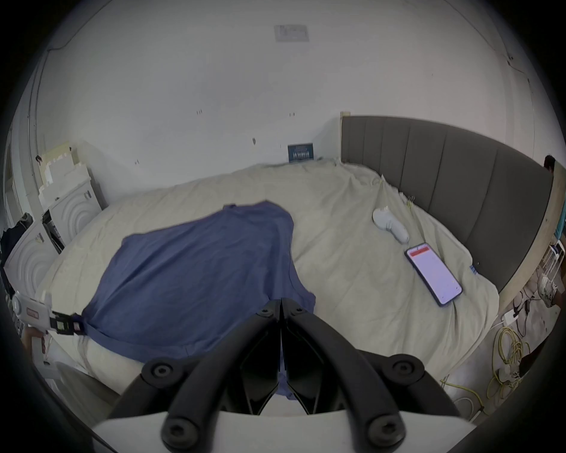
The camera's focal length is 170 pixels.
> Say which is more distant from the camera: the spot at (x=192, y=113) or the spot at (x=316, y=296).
spot at (x=192, y=113)
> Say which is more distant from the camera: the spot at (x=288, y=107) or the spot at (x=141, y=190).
spot at (x=141, y=190)
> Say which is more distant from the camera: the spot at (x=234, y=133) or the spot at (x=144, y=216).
spot at (x=234, y=133)
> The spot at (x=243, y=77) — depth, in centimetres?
79.2
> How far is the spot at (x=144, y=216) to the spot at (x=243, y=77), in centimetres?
100.3
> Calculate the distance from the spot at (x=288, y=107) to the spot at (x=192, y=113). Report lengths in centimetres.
64.6
